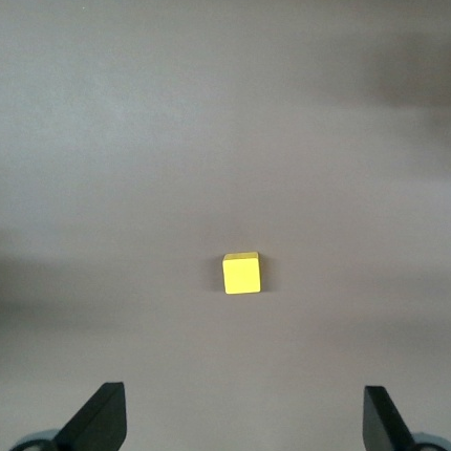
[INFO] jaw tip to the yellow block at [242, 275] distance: 39.8 cm
